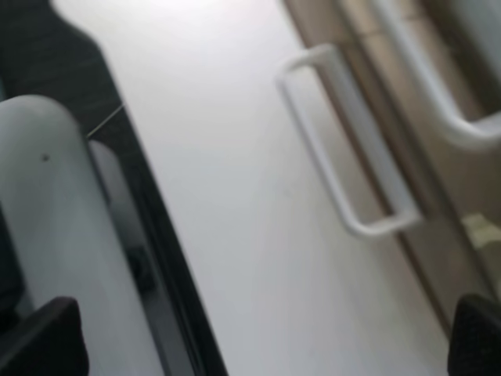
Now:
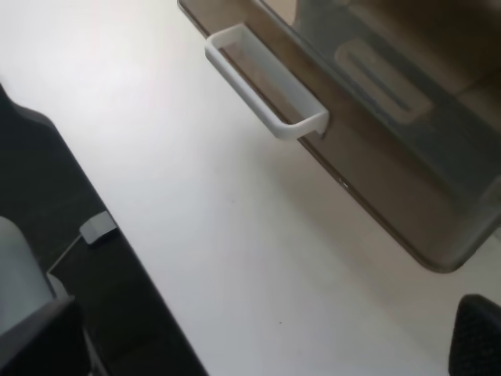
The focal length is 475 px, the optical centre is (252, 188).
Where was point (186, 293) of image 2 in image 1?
[217, 293]
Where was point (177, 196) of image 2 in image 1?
[228, 181]
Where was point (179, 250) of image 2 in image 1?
[219, 244]
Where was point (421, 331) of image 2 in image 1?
out of view
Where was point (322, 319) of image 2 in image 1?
[346, 356]
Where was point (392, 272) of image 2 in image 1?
[436, 325]
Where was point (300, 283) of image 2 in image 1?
[335, 313]
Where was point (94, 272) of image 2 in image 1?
hidden
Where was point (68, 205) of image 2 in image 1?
hidden
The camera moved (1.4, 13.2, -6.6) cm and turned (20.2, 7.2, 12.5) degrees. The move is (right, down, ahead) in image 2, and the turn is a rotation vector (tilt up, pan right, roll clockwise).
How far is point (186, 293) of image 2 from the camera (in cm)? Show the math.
In image 1: (217, 293)
Lens distortion: small
Without the rotation = (217, 293) rotated by (-20.2, -7.2, -12.5) degrees = (194, 509)
Parallax in y = 509 - 293 = 216 px
Pixels from centre = 509 - 188 = 321 px
Depth = (focal length * move down - pixels from centre * move ahead) / parallax = (475 * 13.2 - 321 * (-6.6)) / 216 = (6270 - (-2118.6)) / 216 = 8388.6 / 216 = 38.8 cm
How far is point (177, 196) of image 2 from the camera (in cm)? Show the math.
In image 1: (228, 181)
Lens distortion: small
Without the rotation = (228, 181) rotated by (-20.2, -7.2, -12.5) degrees = (182, 368)
Parallax in y = 368 - 196 = 172 px
Pixels from centre = 368 - 188 = 180 px
Depth = (focal length * move down - pixels from centre * move ahead) / parallax = (475 * 13.2 - 180 * (-6.6)) / 172 = (6270 - (-1188)) / 172 = 7458 / 172 = 43.4 cm
